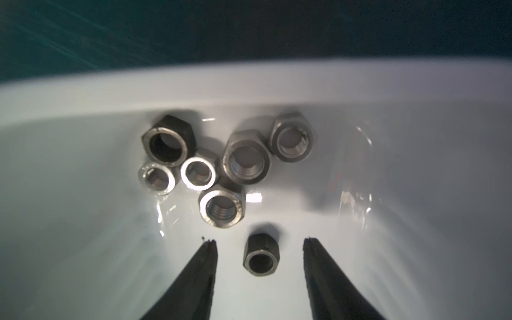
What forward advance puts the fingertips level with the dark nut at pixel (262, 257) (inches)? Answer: 0.4 in
